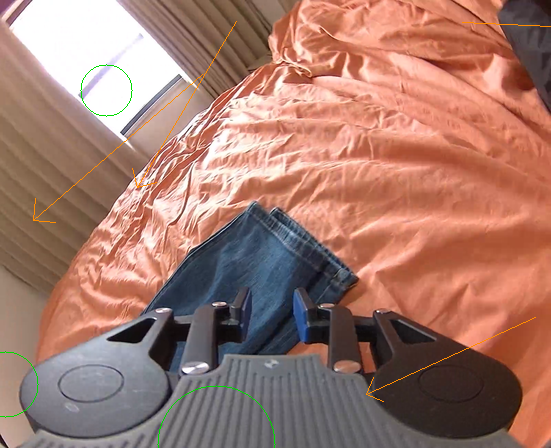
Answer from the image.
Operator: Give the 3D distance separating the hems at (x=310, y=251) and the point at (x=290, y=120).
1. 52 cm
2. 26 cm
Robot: 2
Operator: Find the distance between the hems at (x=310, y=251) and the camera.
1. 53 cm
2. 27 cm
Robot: 2
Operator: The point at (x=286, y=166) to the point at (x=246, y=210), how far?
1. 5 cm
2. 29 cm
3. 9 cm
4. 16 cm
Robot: 3
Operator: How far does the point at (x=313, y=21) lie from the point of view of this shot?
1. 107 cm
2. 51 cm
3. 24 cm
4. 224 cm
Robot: 2
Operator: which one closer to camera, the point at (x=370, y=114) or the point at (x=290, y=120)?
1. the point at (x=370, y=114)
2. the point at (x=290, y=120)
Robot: 1
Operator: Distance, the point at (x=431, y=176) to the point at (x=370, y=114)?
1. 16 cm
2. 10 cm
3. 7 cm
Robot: 1
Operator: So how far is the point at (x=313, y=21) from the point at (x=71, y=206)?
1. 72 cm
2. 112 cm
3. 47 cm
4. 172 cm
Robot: 4
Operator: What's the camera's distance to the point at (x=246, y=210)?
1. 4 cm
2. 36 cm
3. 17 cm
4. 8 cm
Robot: 2
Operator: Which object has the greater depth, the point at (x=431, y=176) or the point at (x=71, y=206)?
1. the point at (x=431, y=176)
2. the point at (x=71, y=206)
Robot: 2
